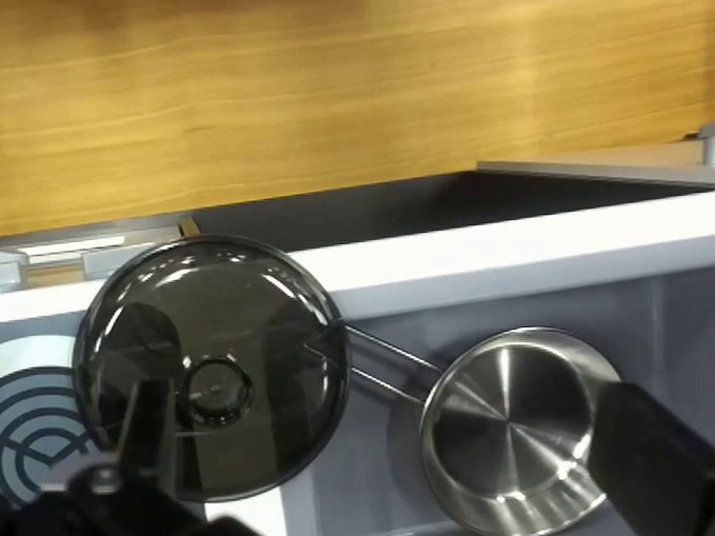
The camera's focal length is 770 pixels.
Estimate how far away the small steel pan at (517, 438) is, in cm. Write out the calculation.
True size: about 11.0 cm
Edge pixels: (482, 534), (483, 341)
Size in the image = sqrt((483 - 482)^2 + (534 - 341)^2) = 193 px
Depth = focal length * true size / size in the image = 770 * 11.0 / 193 = 43.9 cm
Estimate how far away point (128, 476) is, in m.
0.12
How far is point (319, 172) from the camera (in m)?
0.86
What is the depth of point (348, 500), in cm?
44.2
